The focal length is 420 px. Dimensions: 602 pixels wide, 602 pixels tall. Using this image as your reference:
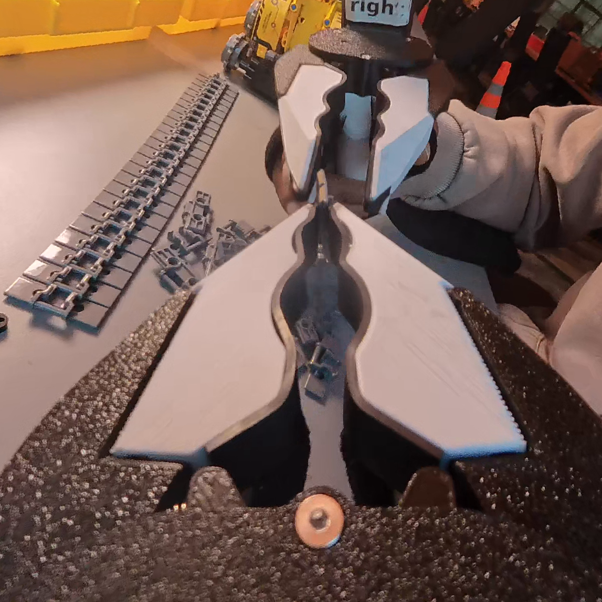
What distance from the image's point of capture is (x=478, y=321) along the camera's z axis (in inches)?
3.42

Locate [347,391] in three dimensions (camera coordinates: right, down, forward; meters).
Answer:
(0.009, 0.016, 0.080)

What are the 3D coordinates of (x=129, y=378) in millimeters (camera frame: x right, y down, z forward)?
(-30, 13, 80)

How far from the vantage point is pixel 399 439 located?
0.070 meters

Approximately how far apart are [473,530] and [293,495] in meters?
0.147

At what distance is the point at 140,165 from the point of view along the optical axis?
270 millimetres

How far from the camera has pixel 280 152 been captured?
23.3 centimetres

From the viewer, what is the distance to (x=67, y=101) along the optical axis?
0.912 ft

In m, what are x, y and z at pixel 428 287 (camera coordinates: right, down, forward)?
(0.030, -0.004, 0.096)

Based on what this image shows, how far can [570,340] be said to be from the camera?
0.300 m

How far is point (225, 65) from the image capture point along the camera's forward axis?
405 millimetres

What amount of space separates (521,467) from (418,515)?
19mm

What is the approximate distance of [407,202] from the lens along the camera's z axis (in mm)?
369

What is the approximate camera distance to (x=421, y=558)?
0.170 feet
